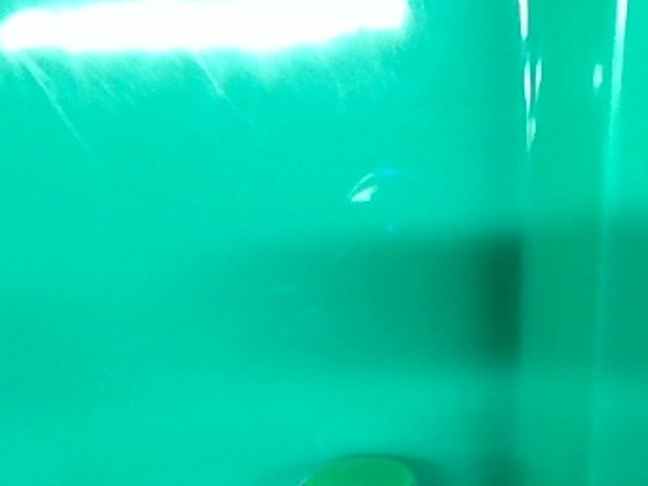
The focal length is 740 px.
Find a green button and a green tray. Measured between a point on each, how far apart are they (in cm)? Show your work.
Green button: pixel (356, 485), depth ≈ 16.4 cm
Green tray: pixel (194, 196), depth ≈ 16.2 cm
Gap across the image ≈ 7.3 cm
Depth gap = 16.4 − 16.2 = 0.2 cm
Total distance = √(gap across the image² + depth gap²) = √(7.3² + 0.2²) = 7.3 cm
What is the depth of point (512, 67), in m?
0.151
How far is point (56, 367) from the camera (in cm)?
17.4
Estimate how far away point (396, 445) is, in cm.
17.7
